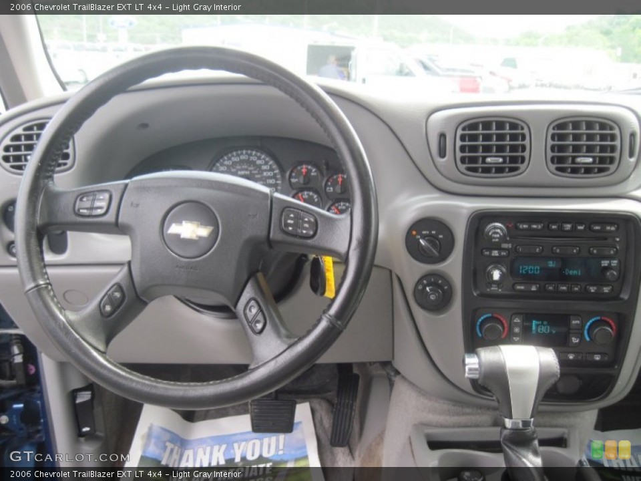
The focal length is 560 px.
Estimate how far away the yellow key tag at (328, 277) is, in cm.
96.0
